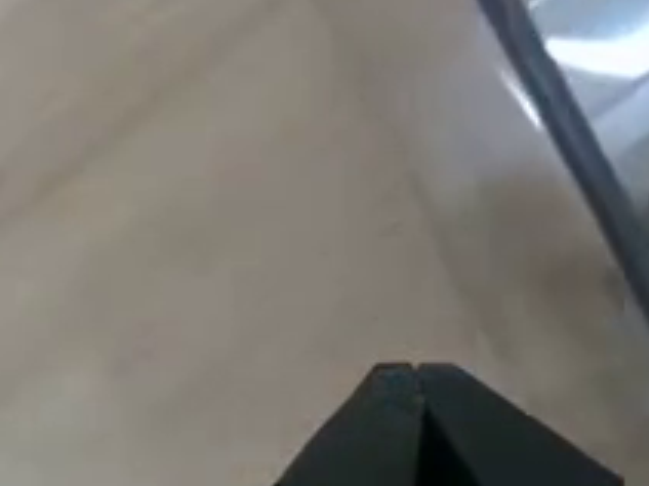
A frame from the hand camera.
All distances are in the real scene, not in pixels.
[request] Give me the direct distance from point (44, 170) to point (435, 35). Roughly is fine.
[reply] About 0.06 m
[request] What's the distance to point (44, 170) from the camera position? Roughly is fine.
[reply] About 0.14 m
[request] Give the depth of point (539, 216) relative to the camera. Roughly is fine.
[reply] About 0.14 m
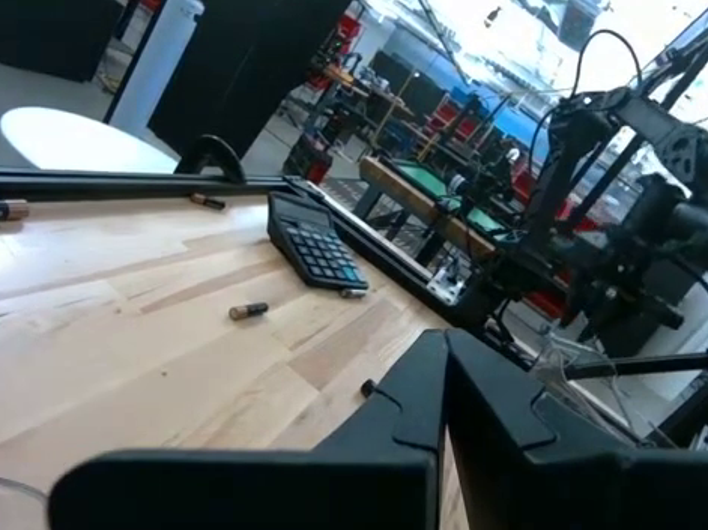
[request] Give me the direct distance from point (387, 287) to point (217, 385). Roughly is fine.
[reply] About 0.41 m
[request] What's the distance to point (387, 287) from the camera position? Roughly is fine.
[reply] About 0.74 m
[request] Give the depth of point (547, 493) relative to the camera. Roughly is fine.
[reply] About 0.05 m
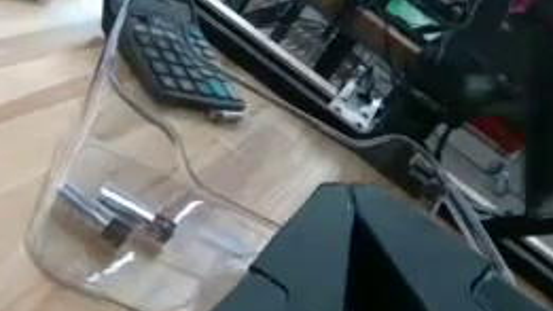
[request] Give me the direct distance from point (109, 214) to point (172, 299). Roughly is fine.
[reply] About 0.07 m
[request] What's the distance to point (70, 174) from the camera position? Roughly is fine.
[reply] About 0.42 m
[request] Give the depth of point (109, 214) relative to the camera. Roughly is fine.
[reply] About 0.41 m
